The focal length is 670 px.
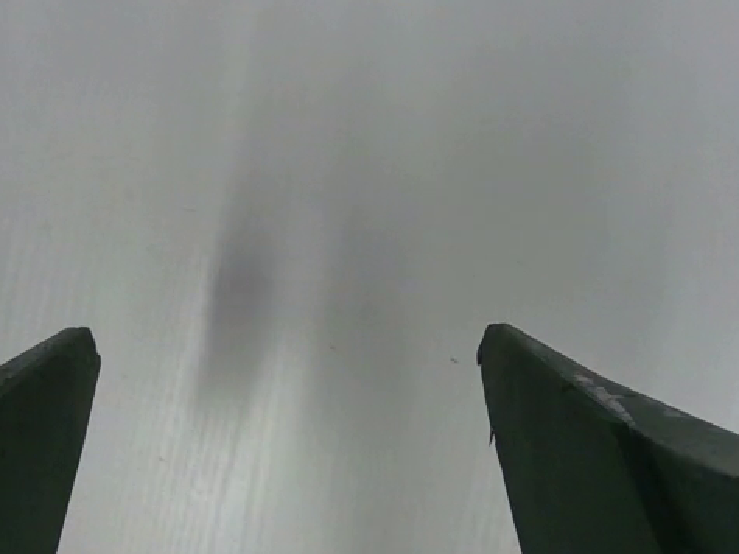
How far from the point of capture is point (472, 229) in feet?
0.759

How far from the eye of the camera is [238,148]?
0.747ft

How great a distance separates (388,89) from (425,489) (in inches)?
5.36

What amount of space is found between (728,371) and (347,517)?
0.136 metres

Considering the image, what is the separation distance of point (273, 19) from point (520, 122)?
91mm

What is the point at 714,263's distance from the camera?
0.235 metres

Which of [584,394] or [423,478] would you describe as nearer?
[584,394]

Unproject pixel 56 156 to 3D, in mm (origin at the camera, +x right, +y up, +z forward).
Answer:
(-110, 42, 225)

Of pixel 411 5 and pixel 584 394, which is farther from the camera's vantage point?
pixel 411 5

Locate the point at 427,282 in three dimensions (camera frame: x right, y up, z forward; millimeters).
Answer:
(19, -2, 231)

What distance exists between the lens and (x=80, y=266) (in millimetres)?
226

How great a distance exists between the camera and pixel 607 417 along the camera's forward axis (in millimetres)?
97

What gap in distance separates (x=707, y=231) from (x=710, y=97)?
44 mm

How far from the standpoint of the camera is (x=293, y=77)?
22.8cm

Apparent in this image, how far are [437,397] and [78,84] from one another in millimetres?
165

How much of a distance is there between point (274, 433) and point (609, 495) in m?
0.153

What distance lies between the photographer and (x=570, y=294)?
23.3 centimetres

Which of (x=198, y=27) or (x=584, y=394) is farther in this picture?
(x=198, y=27)

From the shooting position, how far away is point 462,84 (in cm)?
23.0

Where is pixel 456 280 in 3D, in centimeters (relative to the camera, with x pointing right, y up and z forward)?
(2.9, -0.1, 23.2)

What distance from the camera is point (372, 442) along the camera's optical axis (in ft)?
0.760
